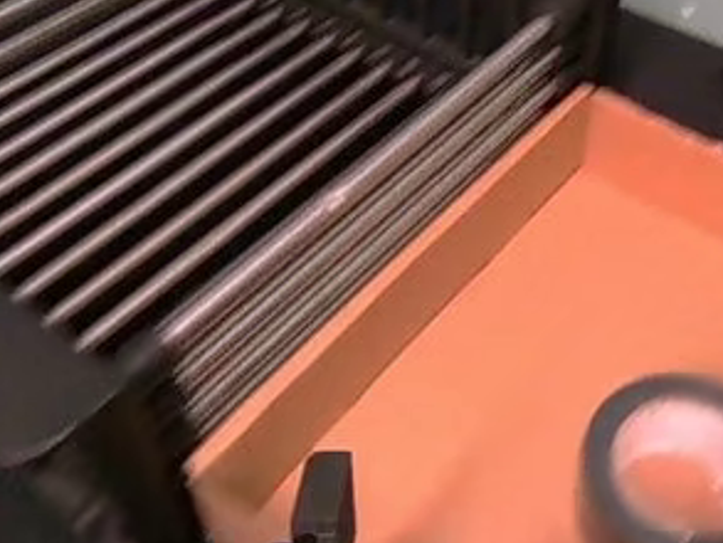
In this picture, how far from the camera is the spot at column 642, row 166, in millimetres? 355
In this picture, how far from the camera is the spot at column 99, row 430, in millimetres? 222
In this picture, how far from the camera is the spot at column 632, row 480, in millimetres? 289
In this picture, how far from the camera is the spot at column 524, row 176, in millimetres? 339
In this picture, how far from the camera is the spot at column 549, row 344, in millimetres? 325
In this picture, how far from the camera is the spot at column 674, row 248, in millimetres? 349
